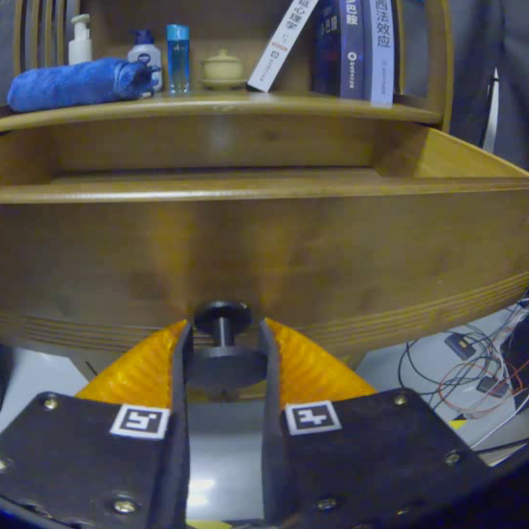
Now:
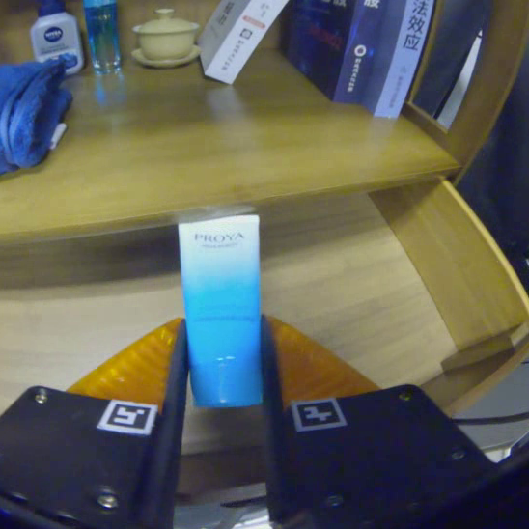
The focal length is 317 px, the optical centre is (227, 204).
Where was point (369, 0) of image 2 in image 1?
[349, 20]
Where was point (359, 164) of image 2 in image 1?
[350, 105]
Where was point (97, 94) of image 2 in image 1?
[173, 93]
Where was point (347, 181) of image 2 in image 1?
[337, 106]
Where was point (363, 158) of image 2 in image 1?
[354, 104]
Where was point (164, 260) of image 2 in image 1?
hidden
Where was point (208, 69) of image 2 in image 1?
[250, 81]
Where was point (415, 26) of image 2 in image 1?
[383, 30]
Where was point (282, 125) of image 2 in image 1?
[298, 98]
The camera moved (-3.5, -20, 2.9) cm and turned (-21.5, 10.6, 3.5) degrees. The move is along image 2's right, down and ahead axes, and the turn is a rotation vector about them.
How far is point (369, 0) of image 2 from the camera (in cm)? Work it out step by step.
Match in image 1: (349, 20)
Lens distortion: too large to triangulate
Depth by eye: about 21.1 cm
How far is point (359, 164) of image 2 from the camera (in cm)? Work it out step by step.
Match in image 1: (350, 105)
Lens distortion: too large to triangulate
Depth by eye: about 22.9 cm
